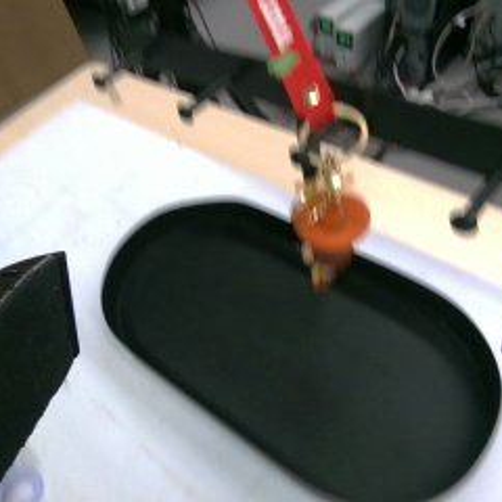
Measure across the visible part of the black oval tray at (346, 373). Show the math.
Actual span ≈ 29.1 cm
Edges: (113, 259), (484, 444)
Apparent span = √((484 - 113)² + (444 - 259)²) = 415 px
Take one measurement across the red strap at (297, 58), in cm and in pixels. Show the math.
Actual span ≈ 1.7 cm
Edges: (277, 68), (313, 51)
Apparent span = √((313 - 277)² + (68 - 51)²) = 40 px
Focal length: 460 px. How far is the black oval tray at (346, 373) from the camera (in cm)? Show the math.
Distance from the camera = focal length · actual span / apparent span = 460 · 29.1 / 415 = 32.3 cm
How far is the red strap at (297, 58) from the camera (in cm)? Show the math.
Distance from the camera = focal length · actual span / apparent span = 460 · 1.7 / 40 = 19.6 cm
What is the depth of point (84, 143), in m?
0.528
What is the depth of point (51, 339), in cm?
8.3
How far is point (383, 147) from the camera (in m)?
1.284
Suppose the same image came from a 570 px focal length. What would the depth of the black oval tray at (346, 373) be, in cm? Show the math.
Distance from the camera = focal length · actual span / apparent span = 570 · 29.1 / 415 = 40.0 cm
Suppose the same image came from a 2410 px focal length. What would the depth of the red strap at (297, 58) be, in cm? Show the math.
Distance from the camera = focal length · actual span / apparent span = 2410 · 1.7 / 40 = 102.4 cm
